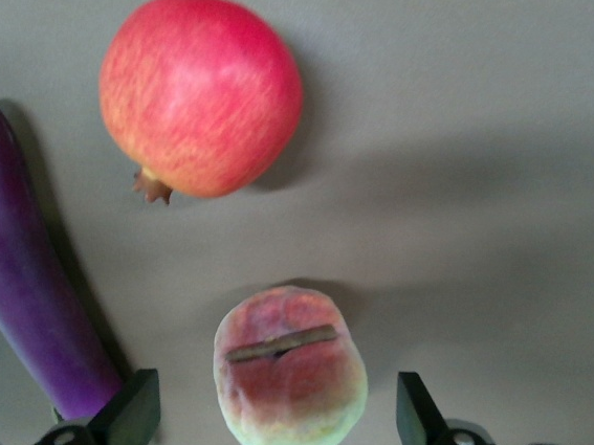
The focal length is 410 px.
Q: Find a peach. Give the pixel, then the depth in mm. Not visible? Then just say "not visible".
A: <290, 374>, 169 mm
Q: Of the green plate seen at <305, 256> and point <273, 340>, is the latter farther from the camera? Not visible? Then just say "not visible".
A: not visible
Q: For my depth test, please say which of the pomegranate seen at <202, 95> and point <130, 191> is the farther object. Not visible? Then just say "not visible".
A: point <130, 191>
